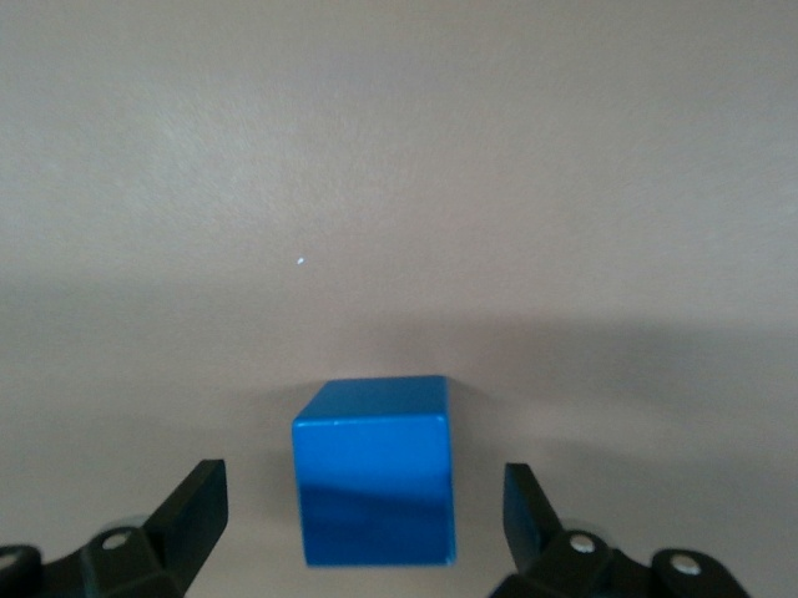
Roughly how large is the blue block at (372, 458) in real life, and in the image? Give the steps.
Physical span ~ 6.4 cm
Edge pixels: (369, 379), (377, 564)
Span in the image = sqrt((377 - 369)**2 + (564 - 379)**2) = 185 px
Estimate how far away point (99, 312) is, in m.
0.20
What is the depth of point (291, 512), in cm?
20.0
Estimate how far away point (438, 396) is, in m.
0.16
